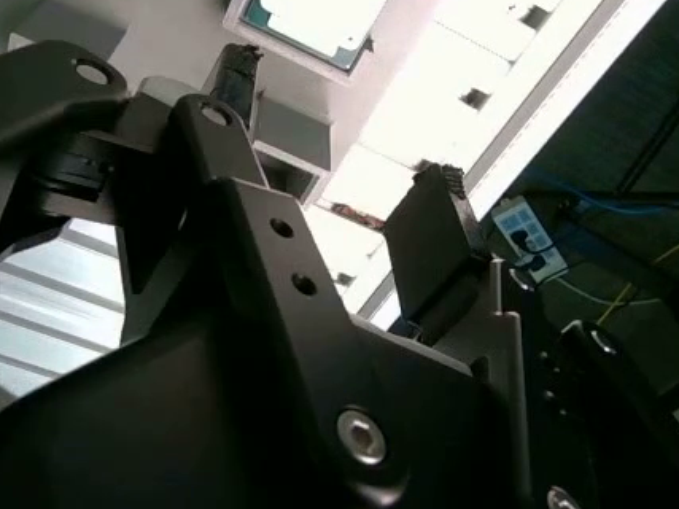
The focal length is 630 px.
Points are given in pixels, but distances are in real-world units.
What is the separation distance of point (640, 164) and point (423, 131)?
110.1 centimetres

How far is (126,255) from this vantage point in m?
0.119

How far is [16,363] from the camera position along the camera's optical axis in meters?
0.385

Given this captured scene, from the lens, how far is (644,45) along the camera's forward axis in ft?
3.658

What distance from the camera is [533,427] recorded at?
0.088 meters

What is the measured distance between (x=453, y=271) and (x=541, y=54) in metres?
0.170

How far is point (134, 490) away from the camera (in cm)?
6.0

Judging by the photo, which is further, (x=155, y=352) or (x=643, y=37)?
(x=643, y=37)

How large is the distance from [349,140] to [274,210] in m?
0.195

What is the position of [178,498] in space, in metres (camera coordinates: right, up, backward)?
(-0.016, -0.024, -0.061)

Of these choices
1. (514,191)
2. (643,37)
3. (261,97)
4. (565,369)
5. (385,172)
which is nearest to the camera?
(565,369)

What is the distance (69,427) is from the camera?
0.061 meters

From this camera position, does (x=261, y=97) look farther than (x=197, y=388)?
Yes

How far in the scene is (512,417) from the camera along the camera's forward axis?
9.0 centimetres

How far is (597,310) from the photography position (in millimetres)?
1531

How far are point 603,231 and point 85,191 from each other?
1366 mm

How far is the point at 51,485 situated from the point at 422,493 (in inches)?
1.69

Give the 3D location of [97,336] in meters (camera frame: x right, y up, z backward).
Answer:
(-0.146, -0.050, -0.372)

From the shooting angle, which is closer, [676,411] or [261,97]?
[261,97]

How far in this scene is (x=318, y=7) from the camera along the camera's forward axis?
232 mm

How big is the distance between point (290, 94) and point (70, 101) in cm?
18.0

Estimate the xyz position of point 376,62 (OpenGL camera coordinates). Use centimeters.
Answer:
(1.5, 7.9, -26.2)

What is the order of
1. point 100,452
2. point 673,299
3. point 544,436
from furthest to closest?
point 673,299 → point 544,436 → point 100,452
